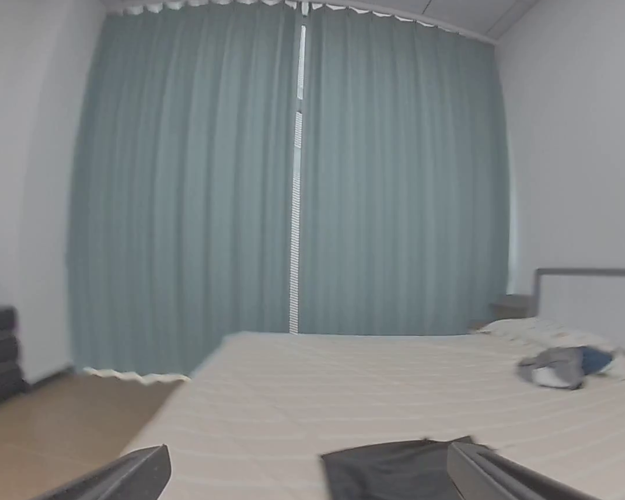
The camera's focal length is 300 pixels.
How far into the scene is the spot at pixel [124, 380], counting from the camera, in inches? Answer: 69.1 in
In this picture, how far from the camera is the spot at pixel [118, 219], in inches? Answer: 73.9 in
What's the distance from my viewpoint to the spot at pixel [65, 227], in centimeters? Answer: 179.8 cm
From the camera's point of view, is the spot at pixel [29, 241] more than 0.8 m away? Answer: yes
